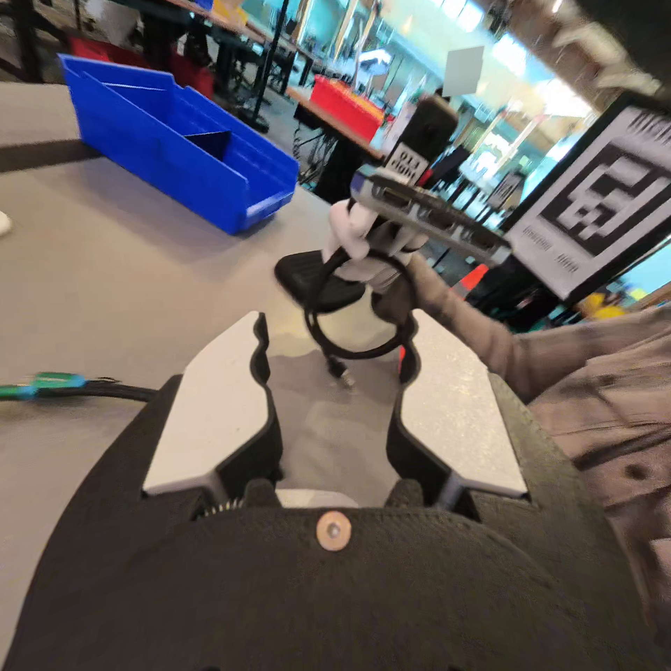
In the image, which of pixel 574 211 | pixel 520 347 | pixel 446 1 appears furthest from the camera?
pixel 446 1

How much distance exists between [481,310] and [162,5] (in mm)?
3055

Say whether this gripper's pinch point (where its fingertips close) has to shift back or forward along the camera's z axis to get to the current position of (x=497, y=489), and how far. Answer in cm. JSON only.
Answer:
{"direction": "back", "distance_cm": 8.4}

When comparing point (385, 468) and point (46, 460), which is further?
point (385, 468)

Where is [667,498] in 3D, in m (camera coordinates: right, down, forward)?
(0.278, 0.137, 0.236)

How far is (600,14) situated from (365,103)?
291.4 cm

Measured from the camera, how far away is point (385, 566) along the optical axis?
0.045 meters

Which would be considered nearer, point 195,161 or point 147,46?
point 195,161

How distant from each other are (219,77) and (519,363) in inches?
178.90

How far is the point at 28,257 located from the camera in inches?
11.18

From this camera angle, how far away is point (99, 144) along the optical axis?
433 millimetres

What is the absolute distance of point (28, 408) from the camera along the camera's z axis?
0.211 m

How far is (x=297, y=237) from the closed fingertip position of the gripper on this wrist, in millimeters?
483

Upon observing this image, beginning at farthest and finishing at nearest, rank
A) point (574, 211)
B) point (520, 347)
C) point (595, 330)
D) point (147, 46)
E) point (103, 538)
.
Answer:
point (147, 46)
point (574, 211)
point (520, 347)
point (595, 330)
point (103, 538)

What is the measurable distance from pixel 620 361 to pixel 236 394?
17.04 inches

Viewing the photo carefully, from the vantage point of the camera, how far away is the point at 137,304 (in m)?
0.310

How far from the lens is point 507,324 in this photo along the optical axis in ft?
7.897

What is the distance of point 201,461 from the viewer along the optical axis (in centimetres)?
6.4

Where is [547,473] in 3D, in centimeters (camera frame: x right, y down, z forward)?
(4.6, 3.0, 6.1)

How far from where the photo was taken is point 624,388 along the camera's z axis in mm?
305

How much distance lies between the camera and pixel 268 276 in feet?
1.481

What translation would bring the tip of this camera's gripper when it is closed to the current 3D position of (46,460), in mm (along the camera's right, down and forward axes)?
(-204, 98, 55)

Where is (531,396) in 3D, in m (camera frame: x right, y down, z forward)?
(0.294, 0.091, 0.424)

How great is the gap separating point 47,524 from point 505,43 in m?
7.275

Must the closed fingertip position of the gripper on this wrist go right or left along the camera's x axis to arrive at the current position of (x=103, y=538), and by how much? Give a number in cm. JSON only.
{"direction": "left", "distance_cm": 4.3}
